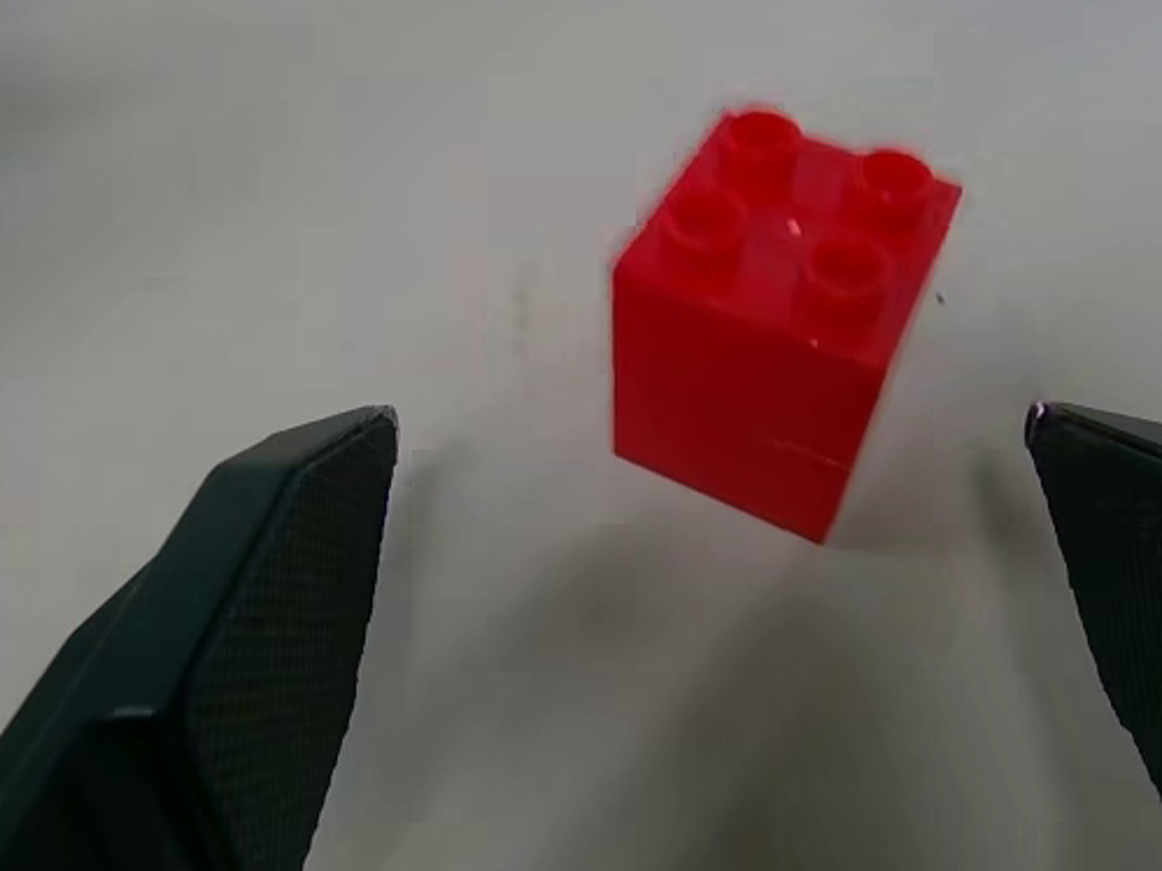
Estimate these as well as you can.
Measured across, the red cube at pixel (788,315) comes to 1.2 in.
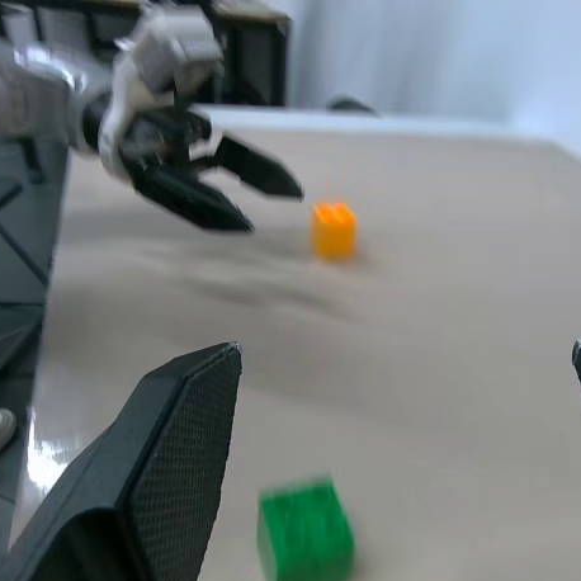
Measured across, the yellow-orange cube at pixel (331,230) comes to 1.5 in.
